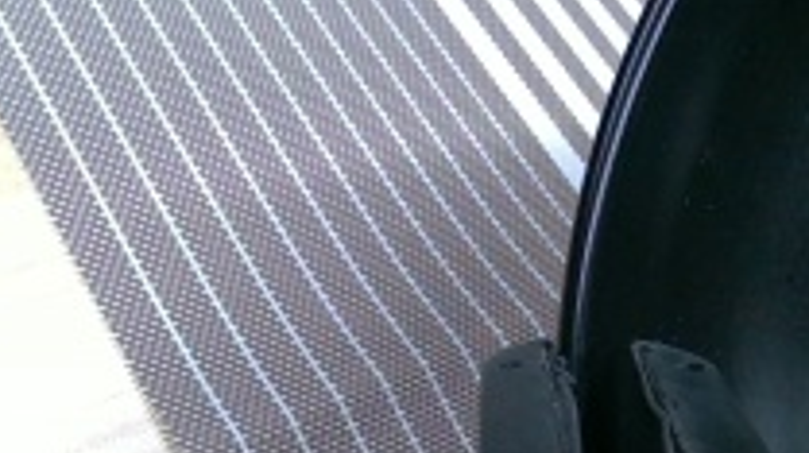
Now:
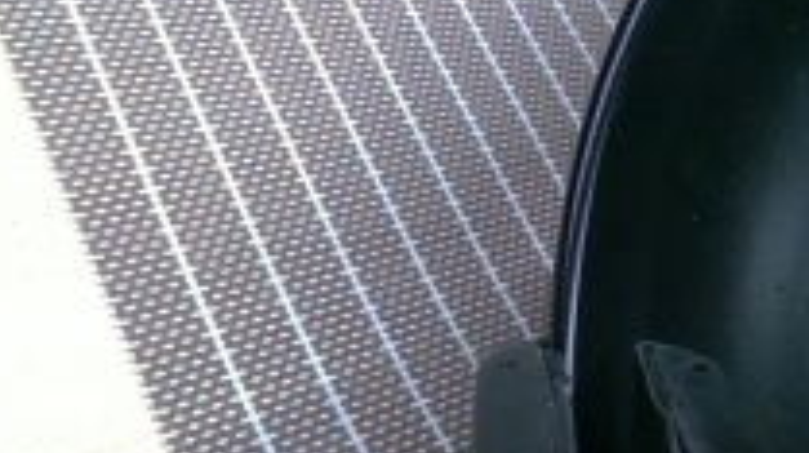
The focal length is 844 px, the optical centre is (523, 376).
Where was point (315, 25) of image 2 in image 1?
[231, 125]
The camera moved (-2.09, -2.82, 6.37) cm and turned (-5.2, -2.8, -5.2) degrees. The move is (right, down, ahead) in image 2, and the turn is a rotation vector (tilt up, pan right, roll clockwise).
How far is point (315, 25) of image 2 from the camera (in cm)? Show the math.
Match in image 1: (231, 125)
Lens distortion: small
Without the rotation = (231, 125) rotated by (5.2, 2.8, 5.2) degrees = (295, 19)
Disparity in x = 295 − 315 = -20 px
Pixels from centre = 295 − 523 = -228 px
Depth = (focal length × move right − pixels from centre × move ahead) / disparity = (844 × (-2.09) − (-228) × 6.37) / (-20) = (-1763.96 − (-1452.36)) / (-20) = -311.6 / (-20) = 15.6 cm
